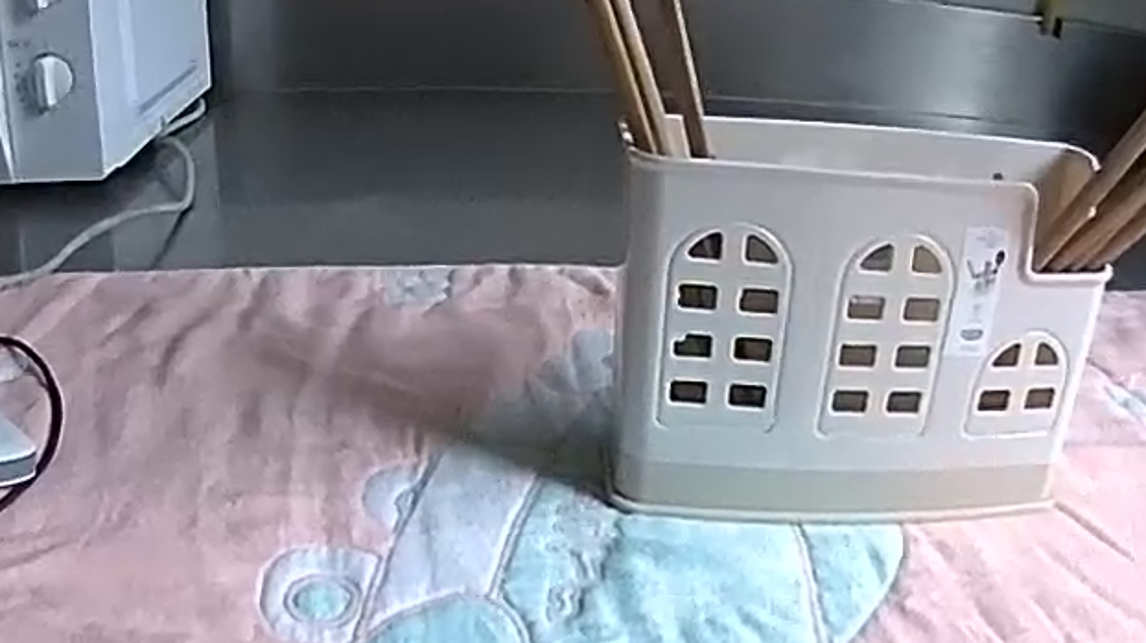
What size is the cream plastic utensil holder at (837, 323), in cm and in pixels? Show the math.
Real size ≈ 15.7 cm
Edge pixels: (853, 517), (872, 125)
Apparent size = √((872 − 853)² + (517 − 125)²) = 392 px
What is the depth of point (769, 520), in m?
0.44
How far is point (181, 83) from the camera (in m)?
0.97
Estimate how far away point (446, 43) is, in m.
1.11
